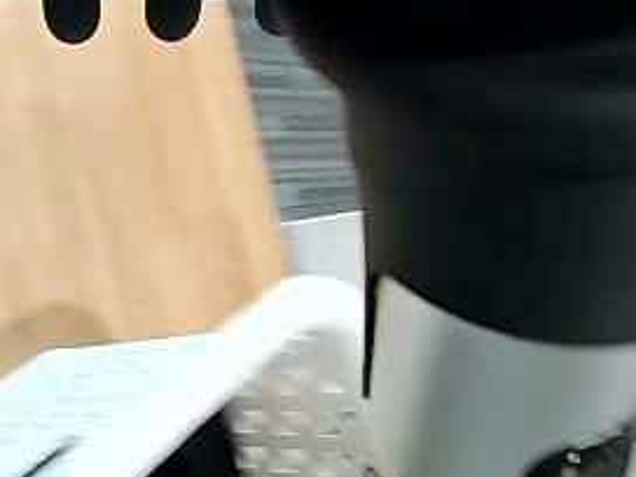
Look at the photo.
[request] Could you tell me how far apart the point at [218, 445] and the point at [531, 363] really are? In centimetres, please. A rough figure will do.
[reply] 22 cm
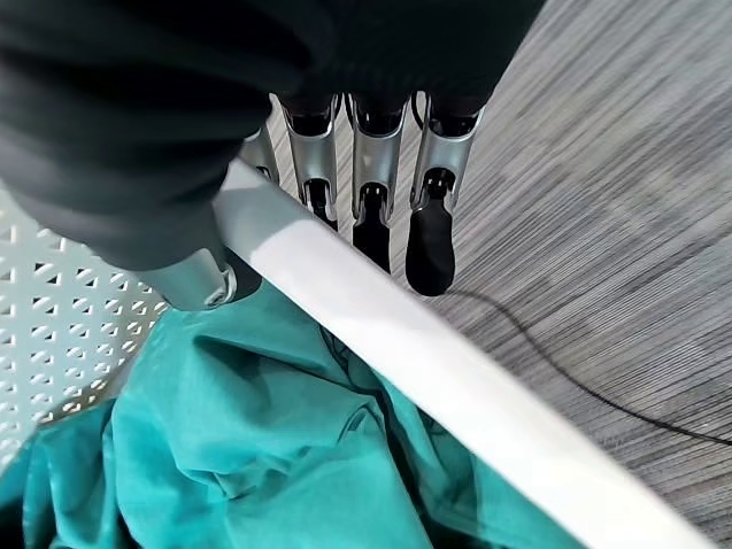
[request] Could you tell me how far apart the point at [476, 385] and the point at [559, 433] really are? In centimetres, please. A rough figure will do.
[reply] 2 cm
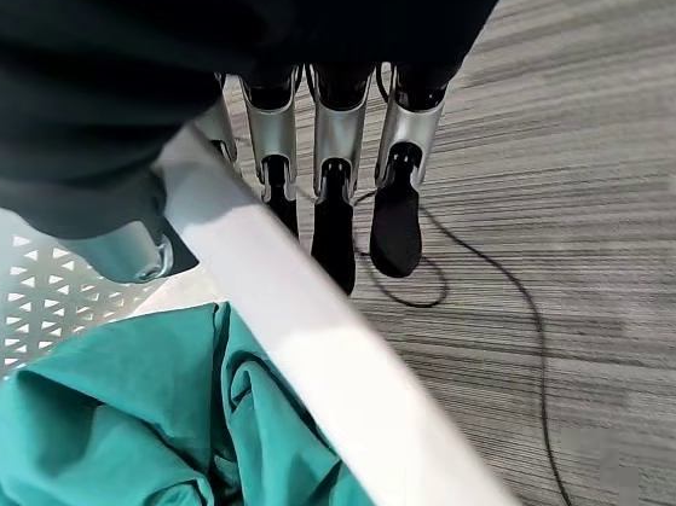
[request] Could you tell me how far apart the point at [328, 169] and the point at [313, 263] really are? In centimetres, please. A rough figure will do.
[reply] 7 cm
